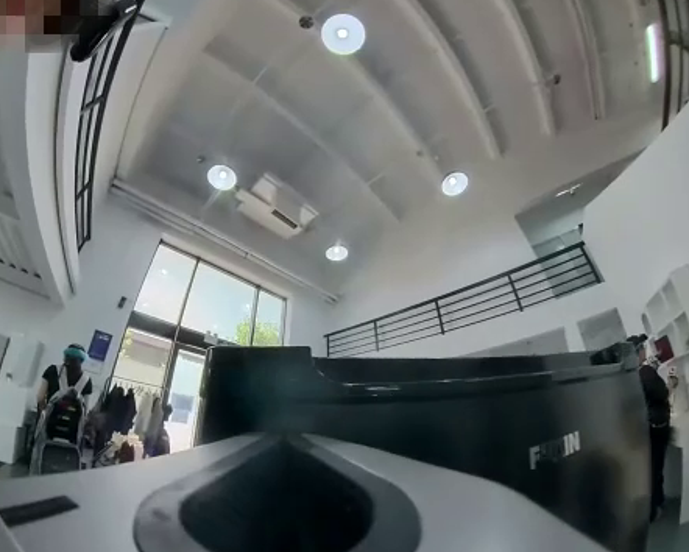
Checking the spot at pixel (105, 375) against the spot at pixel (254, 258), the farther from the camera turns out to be the spot at pixel (254, 258).
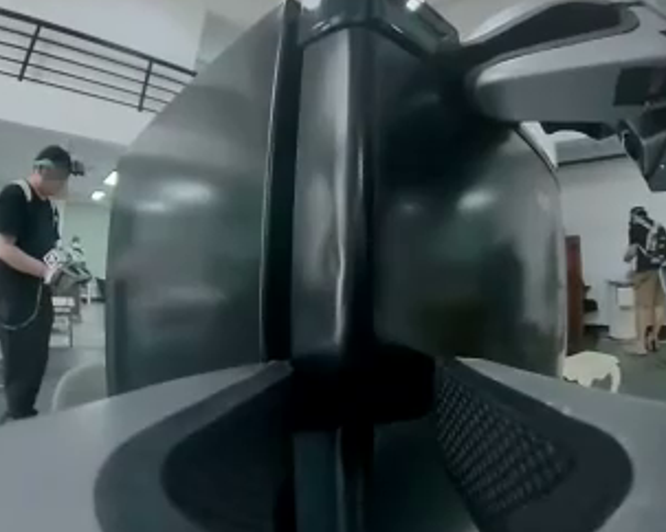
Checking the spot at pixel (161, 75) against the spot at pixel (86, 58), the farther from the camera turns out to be the spot at pixel (161, 75).
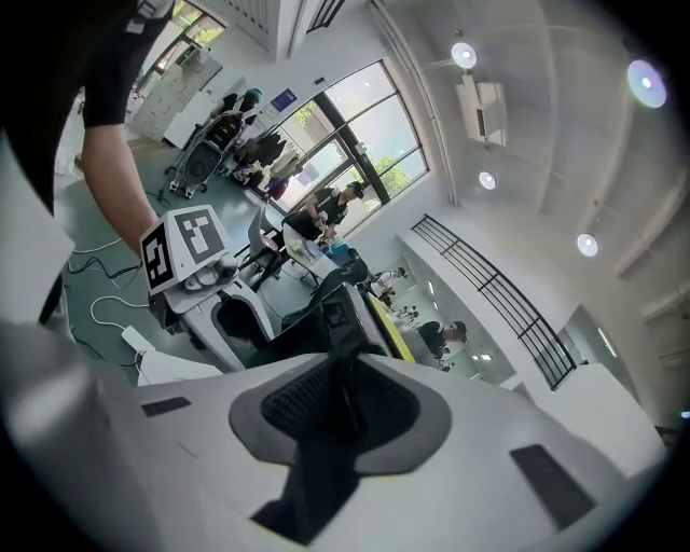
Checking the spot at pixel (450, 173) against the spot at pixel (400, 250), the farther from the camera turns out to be the spot at pixel (400, 250).
